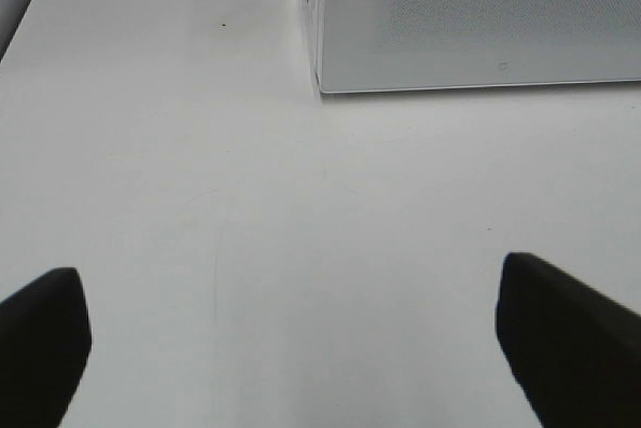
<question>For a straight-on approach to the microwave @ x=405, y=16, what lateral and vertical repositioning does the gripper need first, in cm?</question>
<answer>right by 10.7 cm and up by 4.0 cm</answer>
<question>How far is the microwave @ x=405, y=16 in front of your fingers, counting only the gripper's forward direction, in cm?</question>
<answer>40.4 cm</answer>
